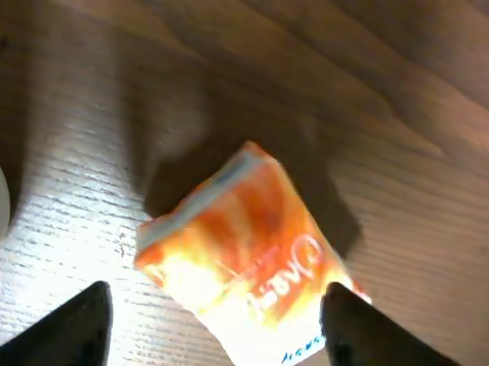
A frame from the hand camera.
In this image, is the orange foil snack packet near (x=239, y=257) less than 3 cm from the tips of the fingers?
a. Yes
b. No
a. Yes
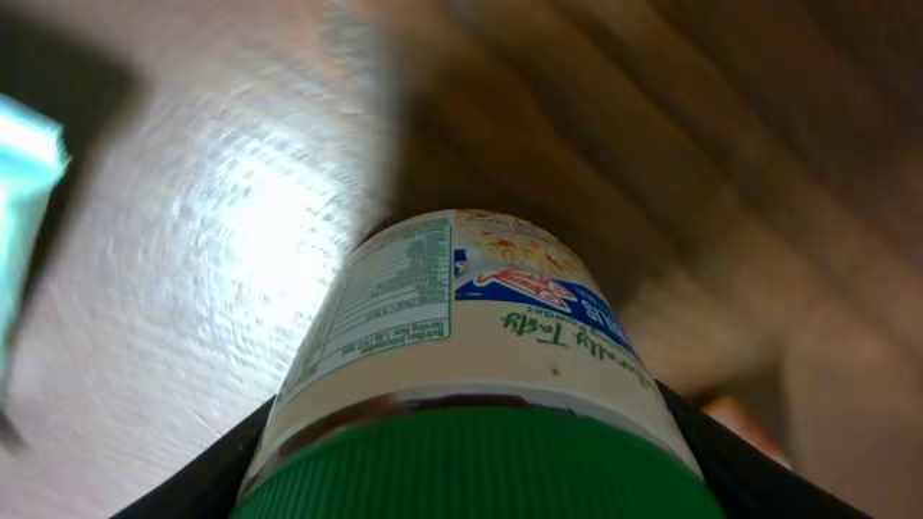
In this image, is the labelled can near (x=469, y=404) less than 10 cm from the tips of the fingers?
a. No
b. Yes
b. Yes
